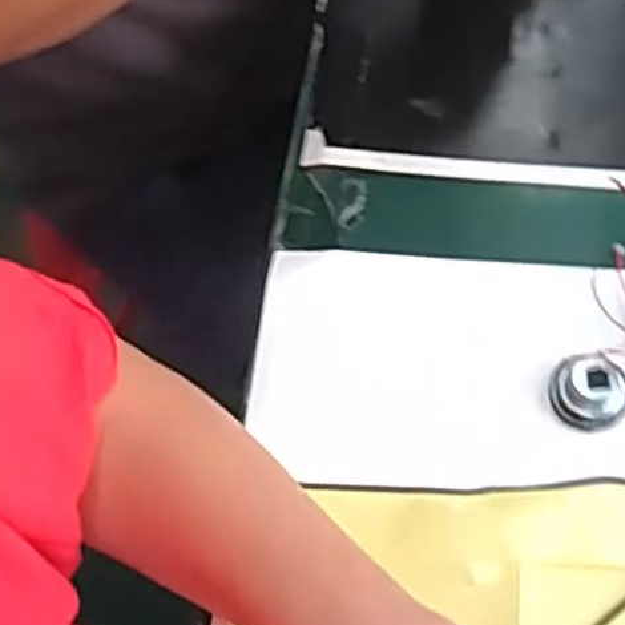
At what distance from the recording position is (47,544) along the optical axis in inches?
12.15

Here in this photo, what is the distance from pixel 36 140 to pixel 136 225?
0.083 meters

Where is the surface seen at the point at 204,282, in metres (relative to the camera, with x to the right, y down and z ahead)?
(-0.077, -0.021, 0.692)

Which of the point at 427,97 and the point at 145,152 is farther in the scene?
the point at 145,152

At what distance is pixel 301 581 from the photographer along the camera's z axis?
0.990 feet

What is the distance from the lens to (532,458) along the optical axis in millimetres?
394

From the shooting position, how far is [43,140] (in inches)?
26.04

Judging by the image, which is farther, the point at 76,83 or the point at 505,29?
the point at 76,83

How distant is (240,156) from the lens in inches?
25.24

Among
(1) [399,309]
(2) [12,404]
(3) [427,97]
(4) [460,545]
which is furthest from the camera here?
(3) [427,97]

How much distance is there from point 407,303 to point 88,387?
0.162 metres

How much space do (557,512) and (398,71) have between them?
265 mm

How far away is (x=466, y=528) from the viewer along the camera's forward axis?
381 millimetres

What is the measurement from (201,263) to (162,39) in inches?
6.42

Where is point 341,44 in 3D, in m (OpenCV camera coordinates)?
(0.018, -0.151, 0.529)

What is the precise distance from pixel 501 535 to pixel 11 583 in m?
0.193

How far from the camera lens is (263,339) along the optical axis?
1.440 feet

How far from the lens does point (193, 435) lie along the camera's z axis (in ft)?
1.162

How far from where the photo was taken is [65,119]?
0.649 meters

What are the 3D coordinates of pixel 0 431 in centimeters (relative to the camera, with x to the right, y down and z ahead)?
(-9.2, 3.7, 29.0)

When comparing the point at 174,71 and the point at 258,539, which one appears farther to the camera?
the point at 174,71

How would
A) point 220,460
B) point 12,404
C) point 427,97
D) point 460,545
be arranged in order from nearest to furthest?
1. point 12,404
2. point 220,460
3. point 460,545
4. point 427,97
